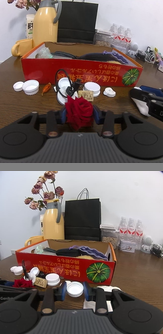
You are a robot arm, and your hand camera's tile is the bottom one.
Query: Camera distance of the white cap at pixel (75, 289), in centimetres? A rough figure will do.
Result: 12 centimetres.
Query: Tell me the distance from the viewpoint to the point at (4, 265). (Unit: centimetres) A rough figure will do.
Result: 32 centimetres.
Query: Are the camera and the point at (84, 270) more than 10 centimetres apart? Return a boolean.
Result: True
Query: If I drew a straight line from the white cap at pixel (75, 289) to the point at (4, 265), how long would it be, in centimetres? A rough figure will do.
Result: 40 centimetres.
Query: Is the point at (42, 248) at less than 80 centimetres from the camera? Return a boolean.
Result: True
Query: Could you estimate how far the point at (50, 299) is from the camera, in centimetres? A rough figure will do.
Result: 7 centimetres.
